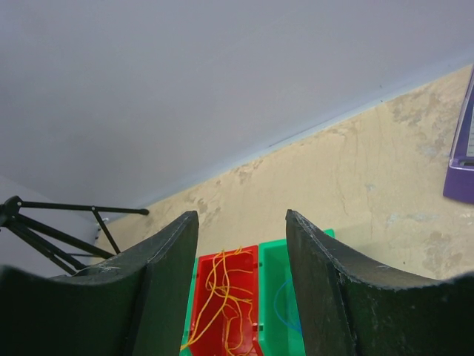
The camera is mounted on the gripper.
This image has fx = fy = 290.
### Left of the end effector or right of it, where's the green plastic bin near 278,340?
From what I can see, right.

### to reach the purple metronome near 460,176 do the jaws go right? True or false?
True

### What's the camera's distance to the green plastic bin near 278,340, in mm?
Roughly 411 mm.

